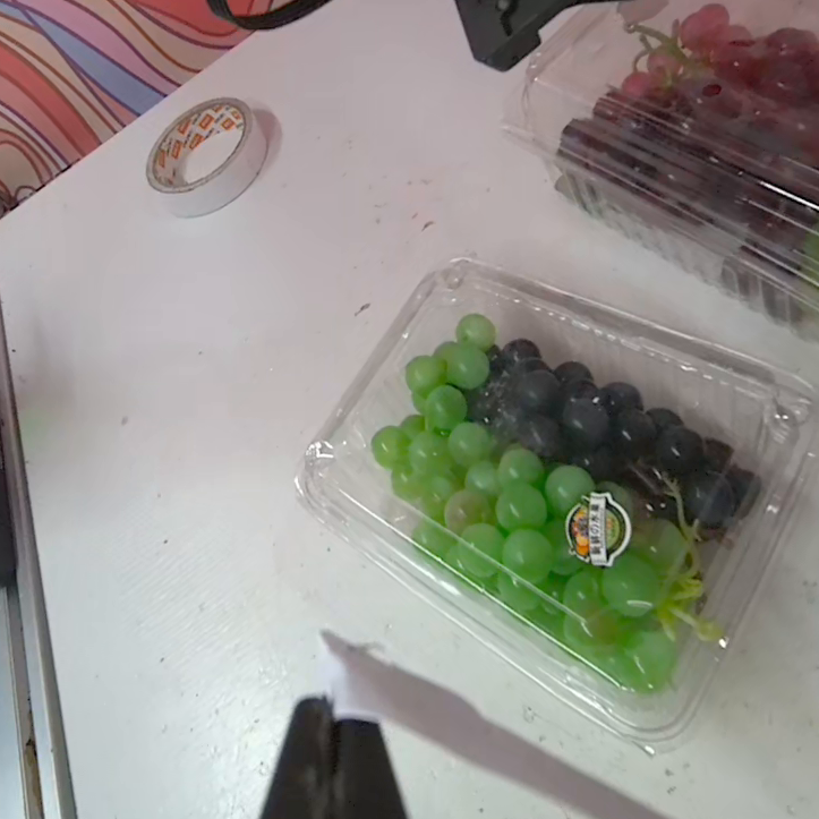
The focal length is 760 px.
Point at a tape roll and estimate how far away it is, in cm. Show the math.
Position in the image: (207, 156)
Edges: (164, 194), (255, 117)
Apparent span = sqrt((255 - 164)**2 + (194 - 117)**2) = 119 px
True span ~ 8.6 cm
Depth = focal length * true span / apparent span = 760 * 8.6 / 119 = 54.9 cm
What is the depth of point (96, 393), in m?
0.504
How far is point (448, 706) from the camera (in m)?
0.316
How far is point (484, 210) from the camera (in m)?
0.457
